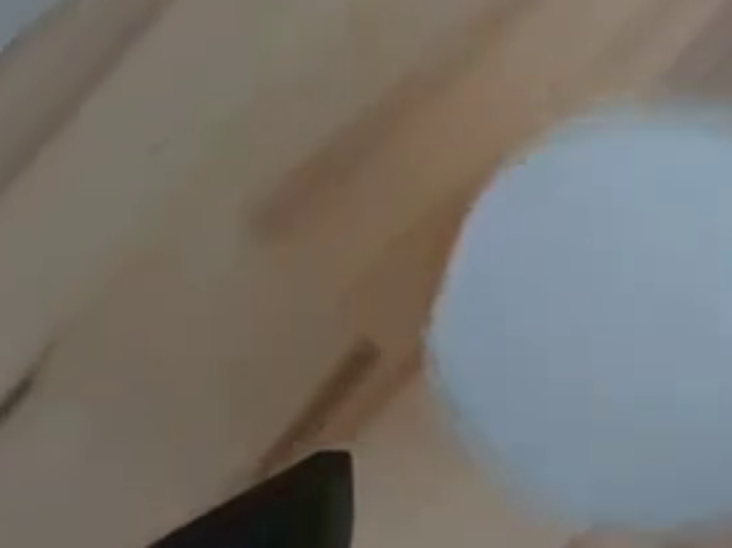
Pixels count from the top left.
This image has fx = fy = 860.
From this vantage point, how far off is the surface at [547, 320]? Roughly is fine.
86 mm
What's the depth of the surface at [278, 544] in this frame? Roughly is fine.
81 mm
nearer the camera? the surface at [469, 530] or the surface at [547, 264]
the surface at [547, 264]
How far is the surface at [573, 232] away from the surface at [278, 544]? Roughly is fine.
42 mm
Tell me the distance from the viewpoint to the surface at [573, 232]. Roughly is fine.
85 mm
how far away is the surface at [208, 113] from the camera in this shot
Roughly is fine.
147 mm
